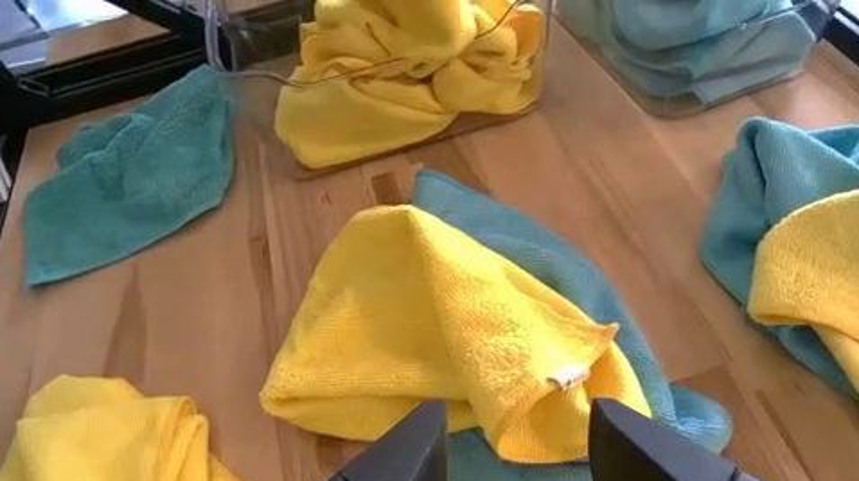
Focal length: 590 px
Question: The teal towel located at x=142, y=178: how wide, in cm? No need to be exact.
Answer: 19cm

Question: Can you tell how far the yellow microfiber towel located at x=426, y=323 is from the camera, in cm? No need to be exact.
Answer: 32cm

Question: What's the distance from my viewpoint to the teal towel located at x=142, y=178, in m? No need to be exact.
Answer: 0.47m

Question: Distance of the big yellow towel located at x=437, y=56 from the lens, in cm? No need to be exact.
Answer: 44cm

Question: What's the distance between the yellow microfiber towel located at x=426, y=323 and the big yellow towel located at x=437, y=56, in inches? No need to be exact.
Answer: 9in

